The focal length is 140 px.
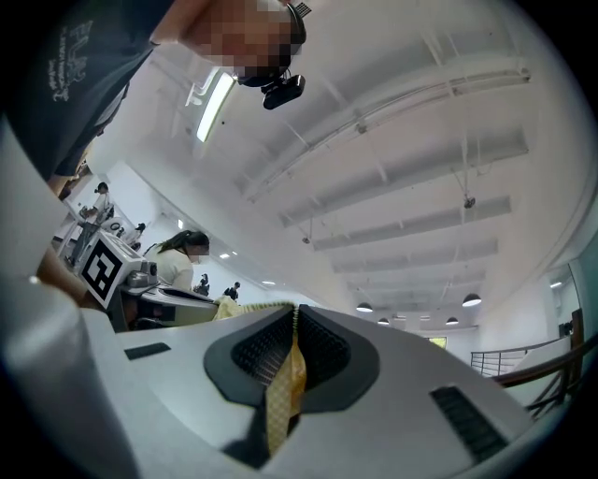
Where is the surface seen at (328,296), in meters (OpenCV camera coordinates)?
(1.156, 2.335, 5.268)

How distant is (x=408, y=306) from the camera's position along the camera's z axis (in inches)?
192.18

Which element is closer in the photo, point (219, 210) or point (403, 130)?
point (403, 130)

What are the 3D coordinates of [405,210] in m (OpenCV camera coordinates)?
(2.356, -0.576, 2.649)

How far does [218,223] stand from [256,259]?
1.381 meters

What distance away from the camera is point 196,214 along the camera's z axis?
2.884 meters

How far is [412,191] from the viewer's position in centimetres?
225.2

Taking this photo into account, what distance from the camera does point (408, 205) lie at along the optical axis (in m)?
2.523

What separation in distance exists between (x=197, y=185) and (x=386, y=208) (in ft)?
14.596

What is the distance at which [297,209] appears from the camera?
3655 mm

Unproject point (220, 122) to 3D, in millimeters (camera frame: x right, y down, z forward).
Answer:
(-1529, -2222, 2058)

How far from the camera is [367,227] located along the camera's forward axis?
3467 mm

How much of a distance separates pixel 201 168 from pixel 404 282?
23.815 feet

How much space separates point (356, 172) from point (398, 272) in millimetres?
3708

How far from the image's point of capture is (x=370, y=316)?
5838mm

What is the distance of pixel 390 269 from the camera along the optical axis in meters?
4.071

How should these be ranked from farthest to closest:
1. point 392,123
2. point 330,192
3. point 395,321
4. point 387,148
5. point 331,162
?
point 395,321 > point 330,192 > point 331,162 > point 387,148 > point 392,123

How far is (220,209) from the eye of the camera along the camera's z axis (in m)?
3.236

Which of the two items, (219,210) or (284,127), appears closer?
(284,127)

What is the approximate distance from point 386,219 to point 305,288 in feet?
10.821

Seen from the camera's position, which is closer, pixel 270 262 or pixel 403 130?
pixel 403 130

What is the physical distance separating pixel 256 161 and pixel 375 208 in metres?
2.771

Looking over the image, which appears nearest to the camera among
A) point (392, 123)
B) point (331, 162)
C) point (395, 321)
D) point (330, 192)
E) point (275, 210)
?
point (392, 123)
